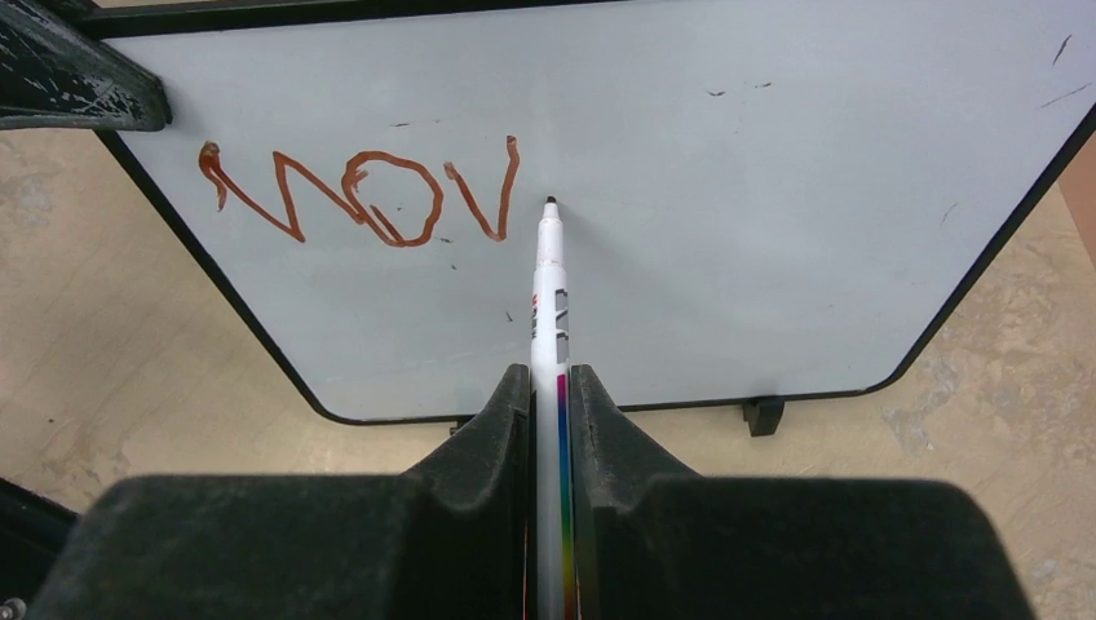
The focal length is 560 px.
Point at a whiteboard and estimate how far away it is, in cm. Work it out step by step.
Location: (789, 151)
Endpoints: (187, 229), (1036, 180)
Size in the image = √((1036 − 187)² + (229 − 180)²) = 850 px
True size ≈ 29.6 cm
Distance from the camera = focal length × true size / size in the image = 560 × 29.6 / 850 = 19.5 cm
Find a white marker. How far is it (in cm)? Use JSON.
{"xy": [549, 364], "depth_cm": 13.8}
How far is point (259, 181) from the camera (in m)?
0.18
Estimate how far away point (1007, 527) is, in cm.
31.8
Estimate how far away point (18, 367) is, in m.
0.32
